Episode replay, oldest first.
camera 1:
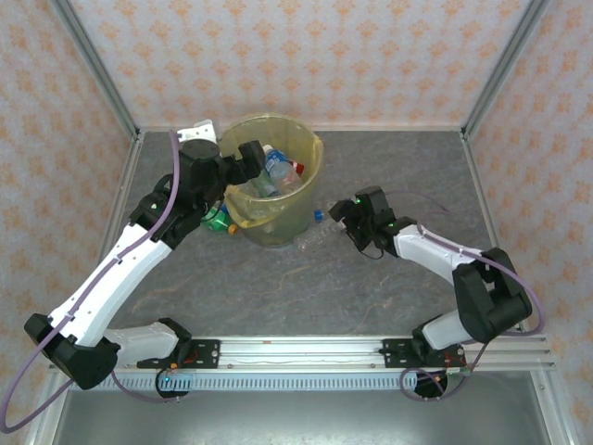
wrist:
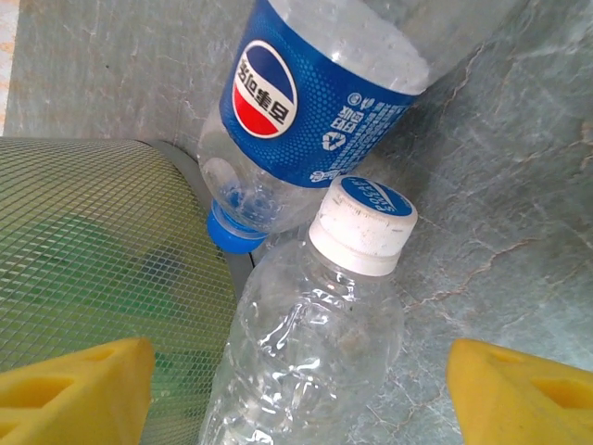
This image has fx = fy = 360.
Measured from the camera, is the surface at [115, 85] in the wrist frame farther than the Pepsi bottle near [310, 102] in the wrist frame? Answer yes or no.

Yes

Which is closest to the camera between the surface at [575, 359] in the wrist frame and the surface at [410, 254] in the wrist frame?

The surface at [575, 359] in the wrist frame

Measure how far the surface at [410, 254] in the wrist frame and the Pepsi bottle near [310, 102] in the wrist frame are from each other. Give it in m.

0.079 meters

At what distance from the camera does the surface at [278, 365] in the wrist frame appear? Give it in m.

0.119 meters

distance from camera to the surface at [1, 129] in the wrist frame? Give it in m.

0.548 meters

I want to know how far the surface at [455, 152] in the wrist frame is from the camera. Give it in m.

0.127 meters

